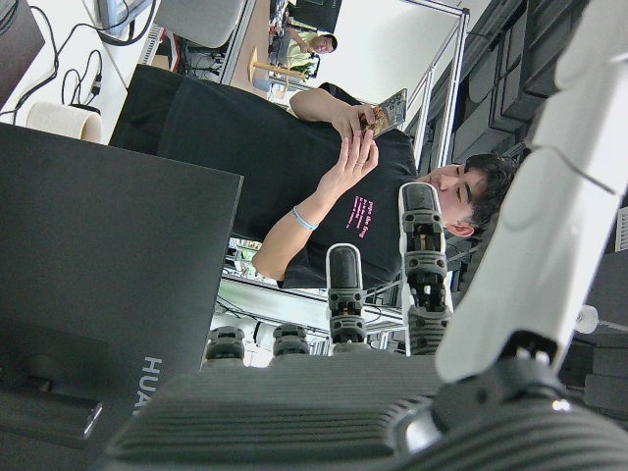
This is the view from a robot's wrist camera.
Operator: Tell me how far it is between the surface at (369,105) and the person at (324,157).
Options: 204 millimetres | 385 millimetres
Robot: 204 millimetres
Operator: Work out which of the person at (324,157) and the surface at (432,392) is closer to the camera.
Options: the surface at (432,392) | the person at (324,157)
Robot: the surface at (432,392)
Operator: Seen from the camera, which is farther off, the surface at (369,105) or the surface at (152,363)?
Options: the surface at (152,363) | the surface at (369,105)
Robot: the surface at (369,105)
Operator: distance from camera to the surface at (304,276)?
Options: 1252 millimetres | 316 millimetres | 629 millimetres
Robot: 1252 millimetres
Operator: how far the surface at (304,276) from the surface at (294,250)
Options: 191 millimetres | 96 millimetres
Robot: 96 millimetres
